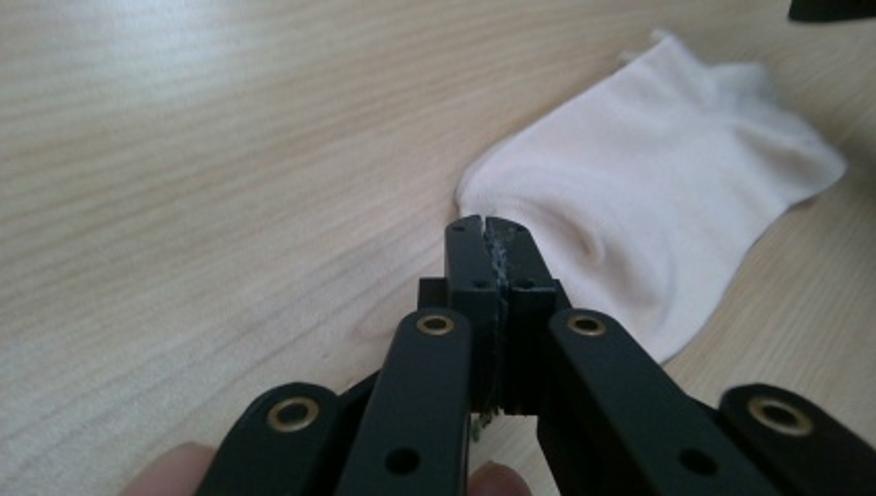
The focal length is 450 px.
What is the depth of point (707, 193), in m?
0.176
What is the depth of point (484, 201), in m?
0.133
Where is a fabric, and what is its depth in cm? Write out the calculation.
Position in the image: (645, 180)
Edges: (570, 101), (740, 258)
Span in the image = √((740 − 570)² + (258 − 101)²) = 231 px
Physical span ≈ 8.6 cm
Distance = focal length × physical span ÷ span in the image = 450 × 8.6 ÷ 231 = 16.8 cm
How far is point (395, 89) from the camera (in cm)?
15.1
